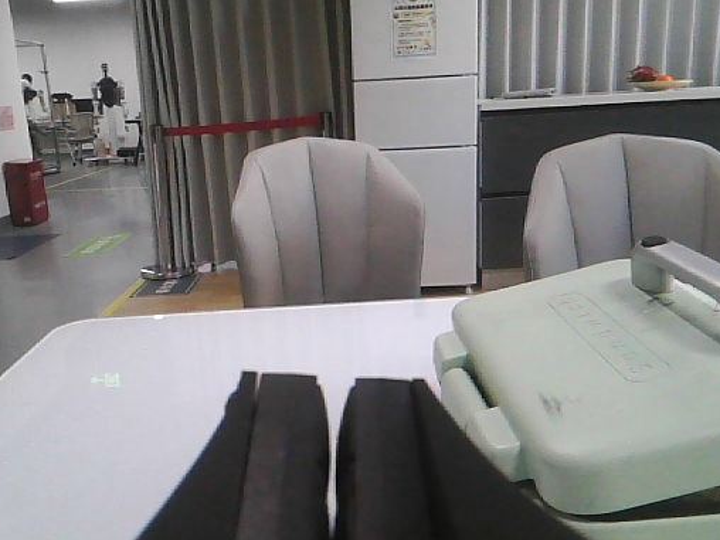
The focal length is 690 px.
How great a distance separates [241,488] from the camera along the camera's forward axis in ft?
0.277

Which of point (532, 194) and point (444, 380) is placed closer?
point (444, 380)

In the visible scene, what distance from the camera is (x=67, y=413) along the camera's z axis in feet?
2.111

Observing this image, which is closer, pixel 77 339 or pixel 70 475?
pixel 70 475

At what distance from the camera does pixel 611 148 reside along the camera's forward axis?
1.439m

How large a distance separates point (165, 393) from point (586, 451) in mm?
443

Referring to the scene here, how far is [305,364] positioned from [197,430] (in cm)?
16.0

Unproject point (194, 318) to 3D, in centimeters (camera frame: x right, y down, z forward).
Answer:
(-21.4, 6.3, 89.8)

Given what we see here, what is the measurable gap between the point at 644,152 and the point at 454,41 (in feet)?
6.427

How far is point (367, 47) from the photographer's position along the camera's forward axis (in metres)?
3.242

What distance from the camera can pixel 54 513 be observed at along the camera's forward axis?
48.8 cm

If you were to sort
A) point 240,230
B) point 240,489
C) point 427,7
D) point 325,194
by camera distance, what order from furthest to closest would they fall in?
1. point 427,7
2. point 325,194
3. point 240,230
4. point 240,489

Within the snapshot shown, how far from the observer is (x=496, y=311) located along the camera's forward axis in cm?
54.1

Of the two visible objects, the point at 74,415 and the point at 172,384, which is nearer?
the point at 74,415

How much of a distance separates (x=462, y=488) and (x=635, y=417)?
322mm

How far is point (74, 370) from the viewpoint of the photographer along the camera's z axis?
2.439 feet

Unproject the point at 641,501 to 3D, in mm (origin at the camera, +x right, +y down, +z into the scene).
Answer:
(141, 116, 356)

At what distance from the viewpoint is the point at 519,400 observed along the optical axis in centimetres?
41.6

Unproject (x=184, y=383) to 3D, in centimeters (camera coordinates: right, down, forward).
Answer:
(-17.7, 11.4, 69.9)

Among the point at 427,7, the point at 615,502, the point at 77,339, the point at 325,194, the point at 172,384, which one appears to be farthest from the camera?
the point at 427,7

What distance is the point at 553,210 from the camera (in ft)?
4.457

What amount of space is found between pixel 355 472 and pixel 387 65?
3316 millimetres

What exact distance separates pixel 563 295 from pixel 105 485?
37.4 centimetres
